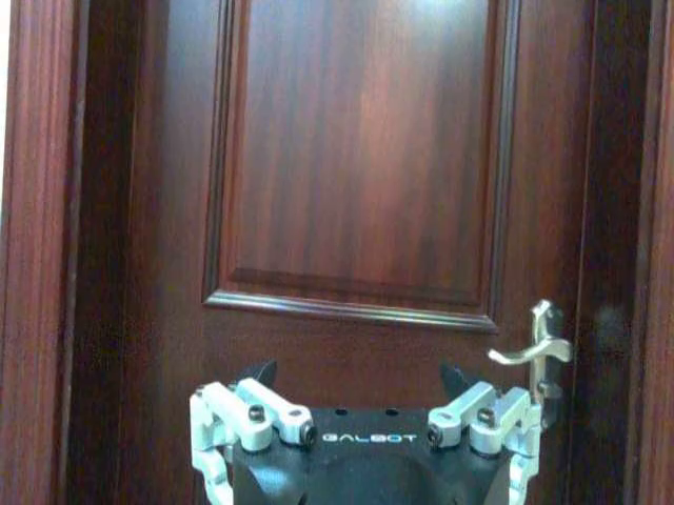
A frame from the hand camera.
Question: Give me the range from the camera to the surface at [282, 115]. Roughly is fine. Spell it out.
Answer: Fifty centimetres.

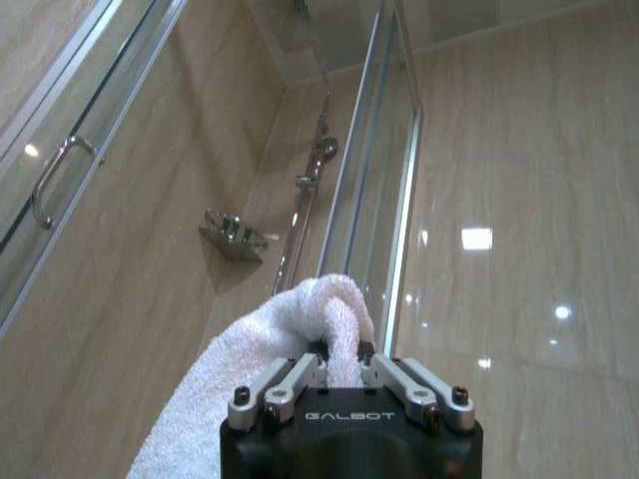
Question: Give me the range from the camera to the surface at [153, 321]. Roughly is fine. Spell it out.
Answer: One hundred twenty-three centimetres.

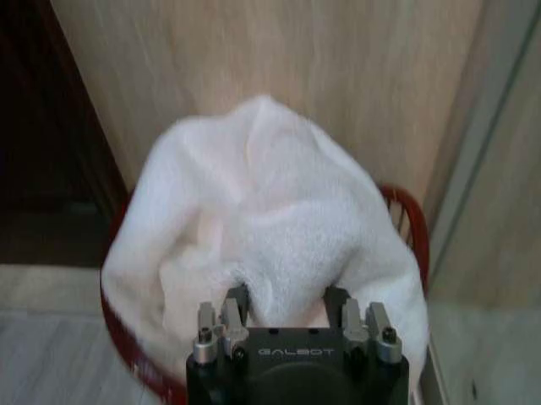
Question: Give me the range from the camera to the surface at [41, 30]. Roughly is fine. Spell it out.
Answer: Thirty-two centimetres.

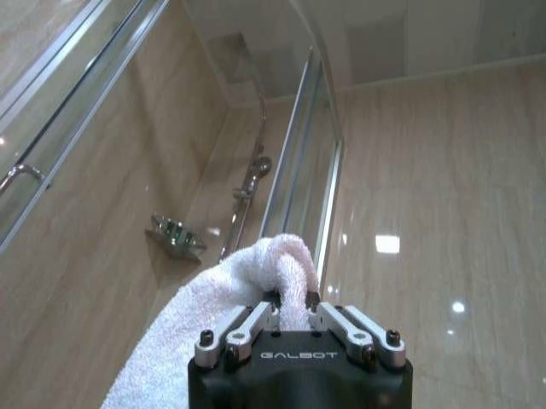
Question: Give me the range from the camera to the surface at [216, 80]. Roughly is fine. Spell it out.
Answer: One hundred seventy-nine centimetres.

